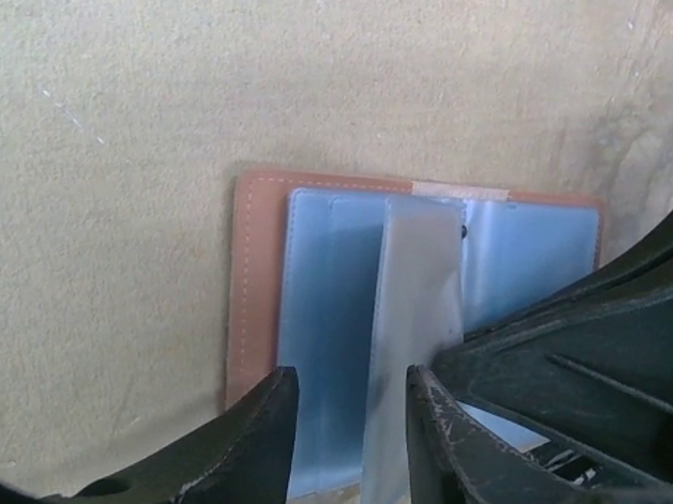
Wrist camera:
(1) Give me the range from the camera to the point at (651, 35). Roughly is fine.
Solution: 24 cm from the camera.
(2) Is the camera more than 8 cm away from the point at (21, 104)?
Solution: Yes
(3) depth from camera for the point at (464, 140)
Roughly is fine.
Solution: Around 20 cm.
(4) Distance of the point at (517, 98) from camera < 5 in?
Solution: No
